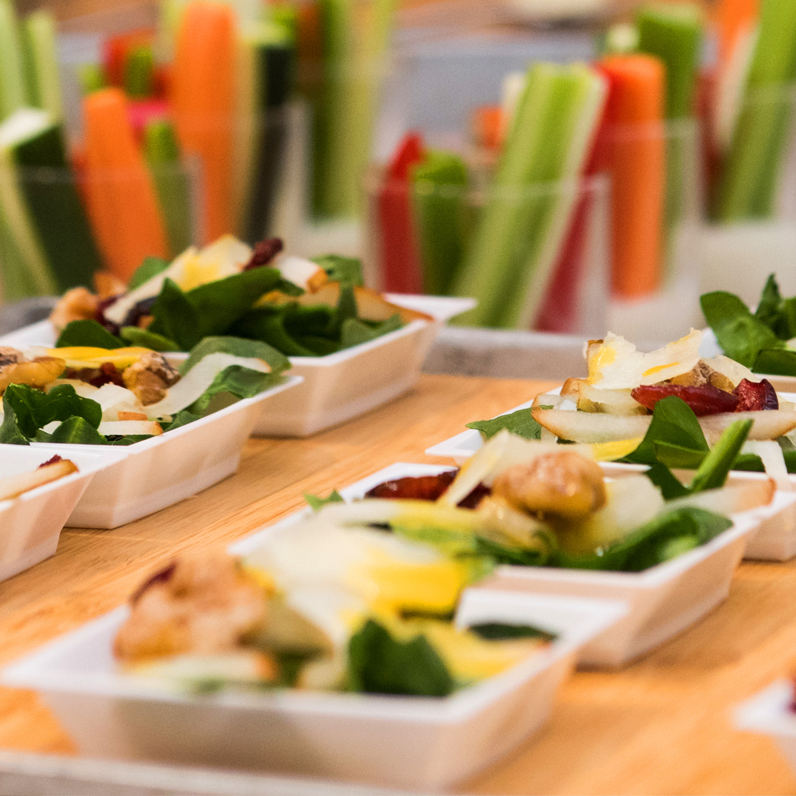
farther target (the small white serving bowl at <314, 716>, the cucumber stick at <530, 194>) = cucumber stick
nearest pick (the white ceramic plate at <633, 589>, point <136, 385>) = white ceramic plate at <633, 589>
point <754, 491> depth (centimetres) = 64.5
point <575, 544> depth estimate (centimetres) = 62.5
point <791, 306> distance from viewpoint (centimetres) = 78.0
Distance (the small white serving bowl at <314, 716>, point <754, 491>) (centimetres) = 13.1
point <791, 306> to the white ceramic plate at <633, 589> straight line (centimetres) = 19.8
